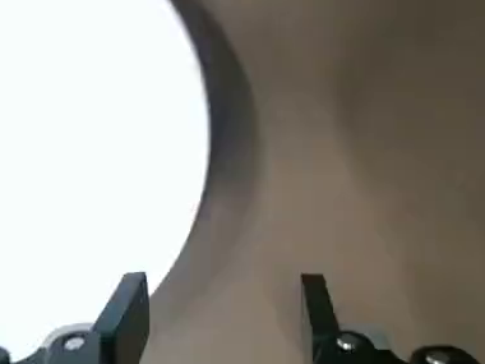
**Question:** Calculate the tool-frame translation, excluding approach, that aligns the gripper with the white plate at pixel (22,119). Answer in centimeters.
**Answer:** 8.3cm to the left, 5.0cm up

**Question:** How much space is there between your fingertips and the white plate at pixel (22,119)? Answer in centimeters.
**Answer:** around 10.7cm

